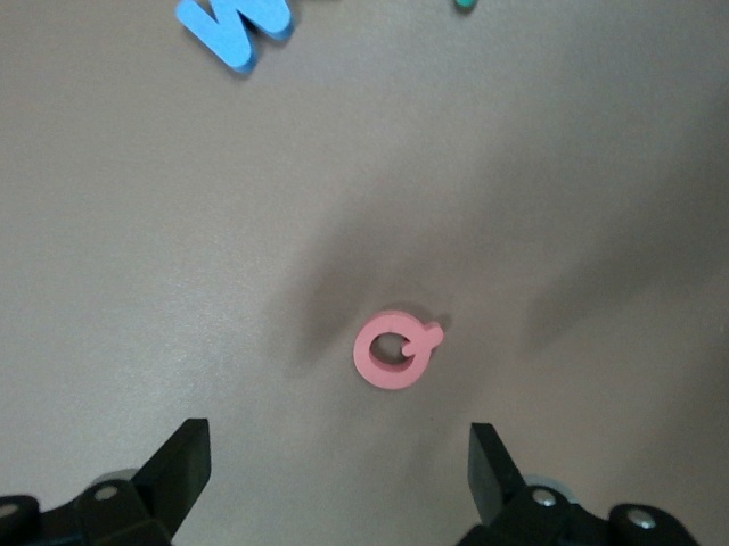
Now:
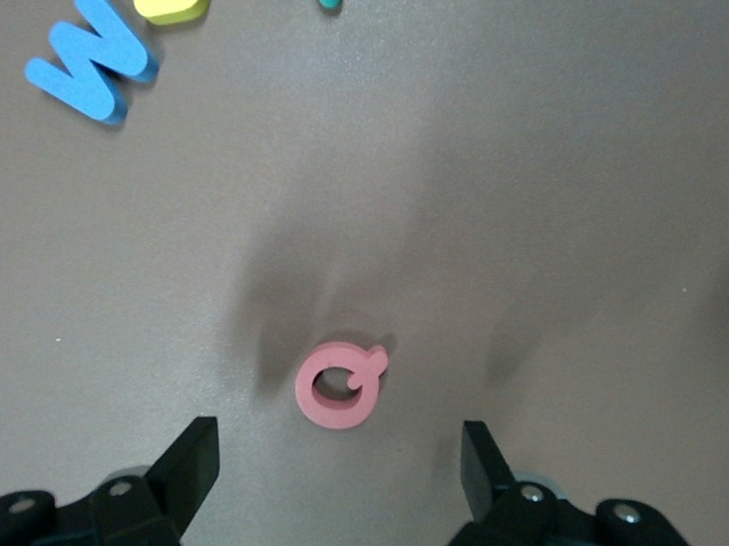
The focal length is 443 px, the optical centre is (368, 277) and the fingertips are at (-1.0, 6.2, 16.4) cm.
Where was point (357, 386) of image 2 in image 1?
[410, 353]
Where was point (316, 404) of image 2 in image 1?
[370, 363]
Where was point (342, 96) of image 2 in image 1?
[454, 88]
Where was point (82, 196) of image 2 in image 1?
[197, 132]
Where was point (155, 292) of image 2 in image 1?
[243, 232]
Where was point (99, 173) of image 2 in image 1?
[218, 114]
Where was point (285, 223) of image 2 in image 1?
[371, 194]
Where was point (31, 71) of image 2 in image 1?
[182, 9]
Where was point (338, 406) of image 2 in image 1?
[389, 368]
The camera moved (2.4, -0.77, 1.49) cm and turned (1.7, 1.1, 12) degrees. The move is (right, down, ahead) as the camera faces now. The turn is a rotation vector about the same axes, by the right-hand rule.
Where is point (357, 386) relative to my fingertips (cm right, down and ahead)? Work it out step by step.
In image 1: (410, 353)
Lens distortion: small
Corrected for the turn = (410, 353) rotated by (-1.7, -1.1, -12) degrees = (418, 357)
Parallax in x = 418 − 357 = 61 px
Pixels from centre = 418 − 368 = 50 px
Depth = (focal length × move right − pixels from centre × move ahead) / parallax = (443 × 2.4 − 50 × 1.49) / 61 = (1063.2 − 74.5) / 61 = 988.7 / 61 = 16.2 cm
Right of the camera = (x − centre x) × depth / focal length = (357 − 368) × 16.2 / 443 = -0.4 cm
Down from the camera = (y − centre y) × depth / focal length = (386 − 277) × 16.2 / 443 = 4.0 cm
From the fingertips = (right, down, depth) − fingertips = (-0.4, 4.0, 16.2) − (-1.0, 6.2, 16.4) = (0.6, -2.2, -0.2) cm
Between the fingers? no
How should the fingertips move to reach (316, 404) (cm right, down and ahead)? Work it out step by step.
In image 1: (370, 363)
Lens distortion: small
Corrected for the turn = (370, 363) rotated by (-1.7, -1.1, -12) degrees = (381, 375)
Parallax in x = 381 − 316 = 65 px
Pixels from centre = 381 − 368 = 13 px
Depth = (focal length × move right − pixels from centre × move ahead) / parallax = (443 × 2.4 − 13 × 1.49) / 65 = (1063.2 − 19.37) / 65 = 1043.83 / 65 = 16.1 cm
Right of the camera = (x − centre x) × depth / focal length = (316 − 368) × 16.1 / 443 = -1.9 cm
Down from the camera = (y − centre y) × depth / focal length = (404 − 277) × 16.1 / 443 = 4.6 cm
From the fingertips = (right, down, depth) − fingertips = (-1.9, 4.6, 16.1) − (-1.0, 6.2, 16.4) = (-0.9, -1.6, -0.3) cm
Between the fingers? maybe
